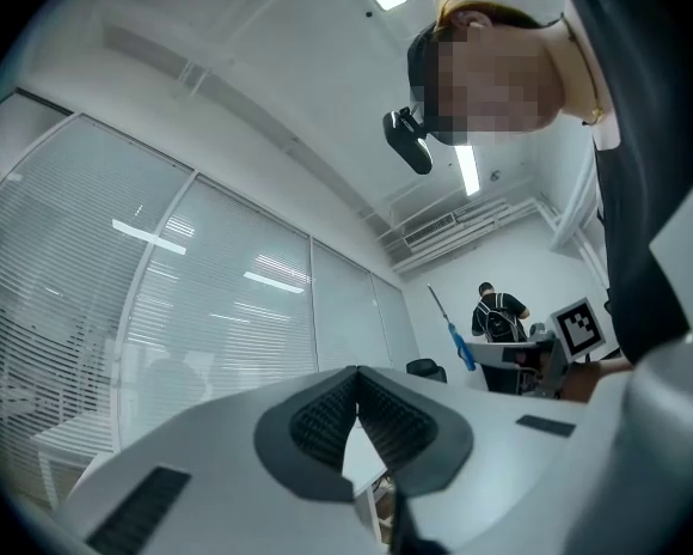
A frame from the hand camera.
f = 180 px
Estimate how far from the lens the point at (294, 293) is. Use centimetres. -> Roughly 128.7 cm.
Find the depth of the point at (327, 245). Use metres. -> It's about 1.865 m away.
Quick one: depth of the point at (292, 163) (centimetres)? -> I'd say 198.6 cm.
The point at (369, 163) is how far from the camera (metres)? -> 2.114 m from the camera.
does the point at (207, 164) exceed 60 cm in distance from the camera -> Yes
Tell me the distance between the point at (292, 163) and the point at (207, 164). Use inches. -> Approximately 46.5 in.
